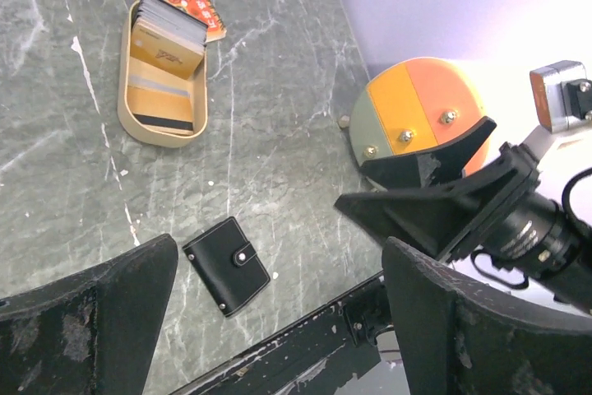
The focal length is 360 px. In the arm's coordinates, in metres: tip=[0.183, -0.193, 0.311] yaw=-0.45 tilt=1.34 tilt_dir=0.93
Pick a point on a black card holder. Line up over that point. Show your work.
Black card holder: pixel (222, 254)
Where the gripper would land: (102, 299)
Gap right in the picture ~ 0.125 m
Gap up in the picture ~ 0.066 m
Picture right, in the arm's axes = (cos(yaw), sin(yaw)) = (cos(-0.45), sin(-0.45)) = (0.900, -0.435)
Picture up, in the arm's axes = (-sin(yaw), cos(yaw)) = (0.435, 0.900)
Move = gap right * picture right + gap up * picture up = 0.125 * (0.900, -0.435) + 0.066 * (0.435, 0.900) = (0.141, 0.005) m
Target = tip + move = (0.183, -0.193) + (0.141, 0.005) = (0.324, -0.188) m
Distance to move = sqrt(0.141**2 + 0.005**2) = 0.141 m
Lined up before moving (within 0.02 m)? 0.141 >= 0.02, so no
